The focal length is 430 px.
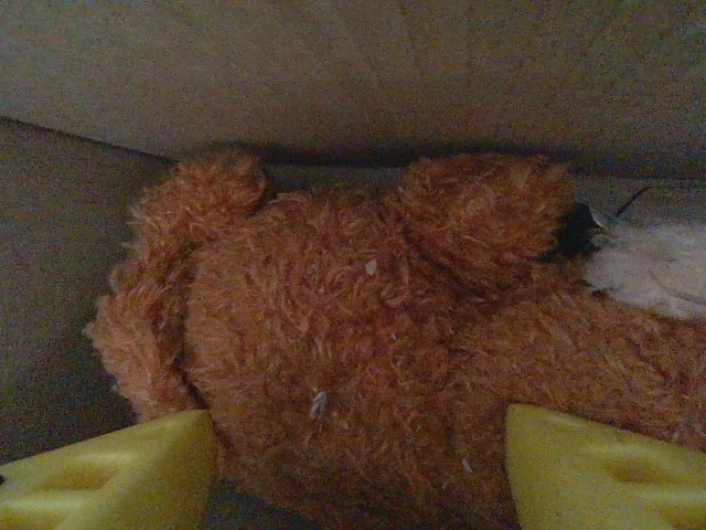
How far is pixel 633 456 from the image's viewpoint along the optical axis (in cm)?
7.1

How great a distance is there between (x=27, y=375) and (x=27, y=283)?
29 mm

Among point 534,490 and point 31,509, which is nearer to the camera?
point 31,509

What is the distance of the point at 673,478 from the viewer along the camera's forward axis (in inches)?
2.58

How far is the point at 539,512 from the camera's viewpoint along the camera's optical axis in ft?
0.250

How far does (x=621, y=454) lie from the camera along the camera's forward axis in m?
0.071

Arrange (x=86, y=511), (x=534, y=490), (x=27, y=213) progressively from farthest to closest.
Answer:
(x=27, y=213) > (x=534, y=490) > (x=86, y=511)

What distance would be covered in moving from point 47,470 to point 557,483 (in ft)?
0.267

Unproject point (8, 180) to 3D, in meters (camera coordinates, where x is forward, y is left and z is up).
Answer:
(0.123, 0.100, 0.025)

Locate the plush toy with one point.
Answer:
[364,331]

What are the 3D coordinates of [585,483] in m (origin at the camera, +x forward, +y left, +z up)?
(0.066, -0.036, -0.033)

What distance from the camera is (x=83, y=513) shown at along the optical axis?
5.7cm

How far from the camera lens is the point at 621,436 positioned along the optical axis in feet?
0.242

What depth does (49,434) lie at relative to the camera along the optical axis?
0.456ft

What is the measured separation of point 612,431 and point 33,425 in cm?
15.9

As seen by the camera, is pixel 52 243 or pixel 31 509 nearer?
pixel 31 509

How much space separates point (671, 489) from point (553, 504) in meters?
0.018

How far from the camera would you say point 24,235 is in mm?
129
